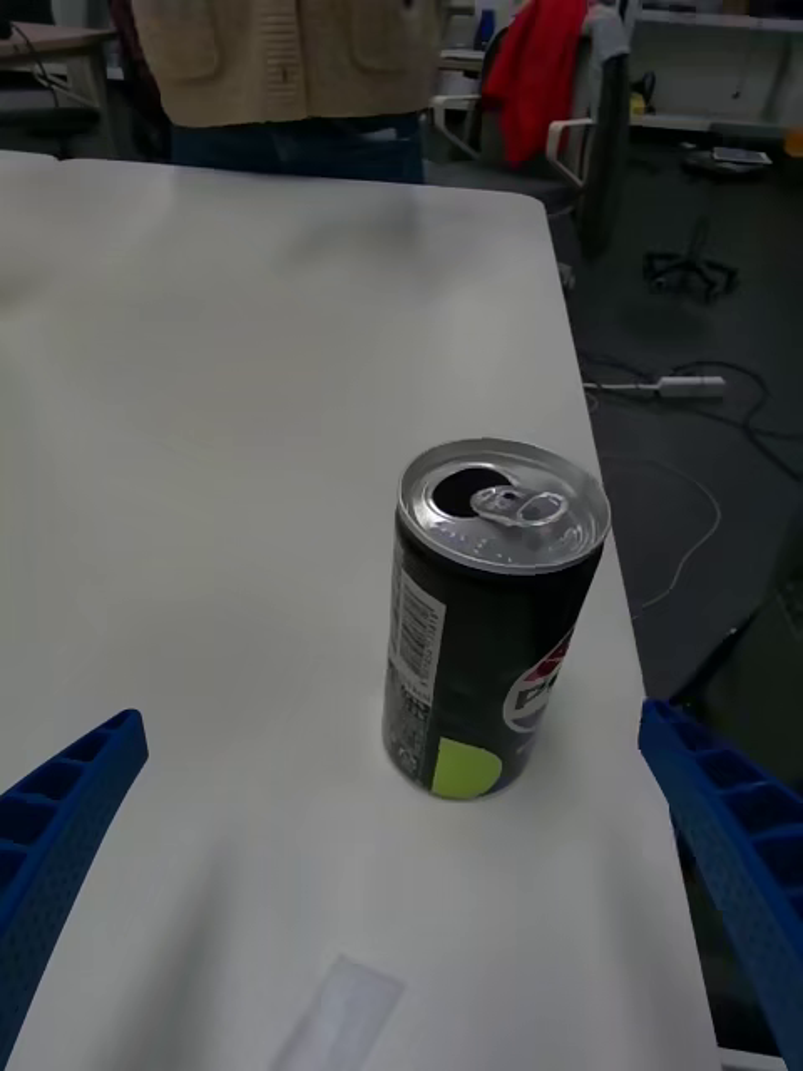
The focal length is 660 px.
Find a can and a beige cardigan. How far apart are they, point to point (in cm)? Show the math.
Can: pixel (492, 571), depth ≈ 14.5 cm
Beige cardigan: pixel (199, 61), depth ≈ 73.6 cm
Gap in the image plane ≈ 60.0 cm
Depth gap = 73.6 - 14.5 = 59.1 cm
Distance = √(gap in the image plane² + depth gap²) = √(60.0² + 59.1²) = 84.2 cm
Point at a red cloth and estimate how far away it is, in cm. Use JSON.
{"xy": [534, 76], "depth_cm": 212.7}
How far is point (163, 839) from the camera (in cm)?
19.8
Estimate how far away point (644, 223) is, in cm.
343.7
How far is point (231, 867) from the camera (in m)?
0.193
